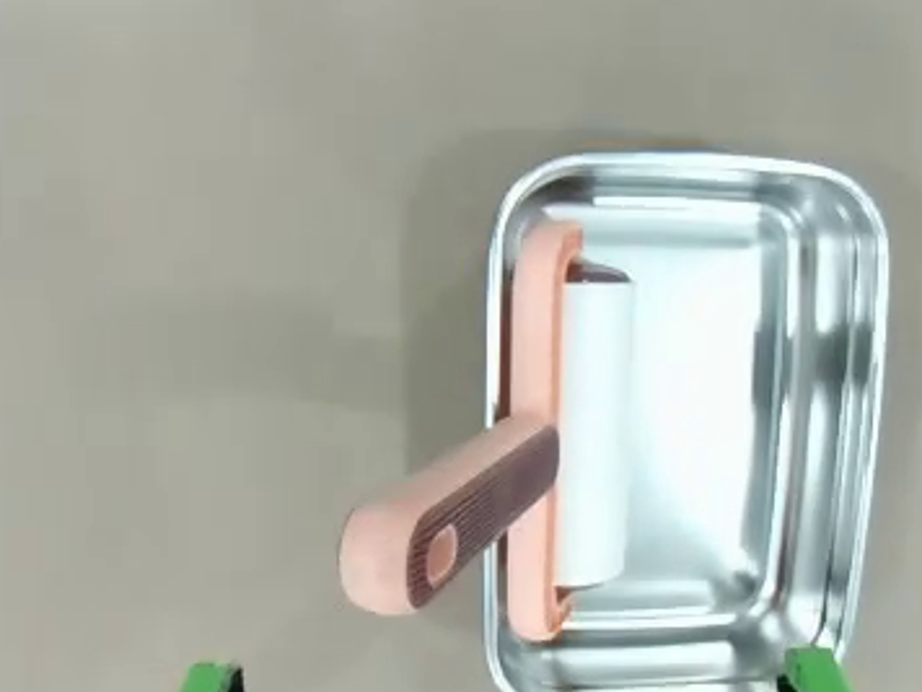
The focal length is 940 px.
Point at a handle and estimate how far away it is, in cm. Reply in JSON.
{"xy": [410, 540], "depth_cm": 17.8}
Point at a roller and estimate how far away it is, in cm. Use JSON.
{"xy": [542, 480], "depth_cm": 26.3}
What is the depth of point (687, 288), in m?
0.335
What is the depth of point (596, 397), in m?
0.290
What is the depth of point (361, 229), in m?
0.323
